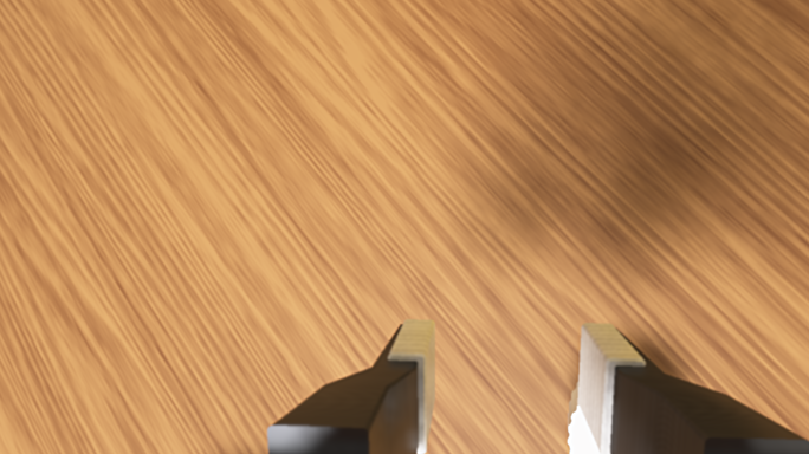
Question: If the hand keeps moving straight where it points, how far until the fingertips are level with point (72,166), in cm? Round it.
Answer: 14

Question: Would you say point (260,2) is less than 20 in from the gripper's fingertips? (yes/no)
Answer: Yes.

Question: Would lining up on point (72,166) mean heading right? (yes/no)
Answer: No.

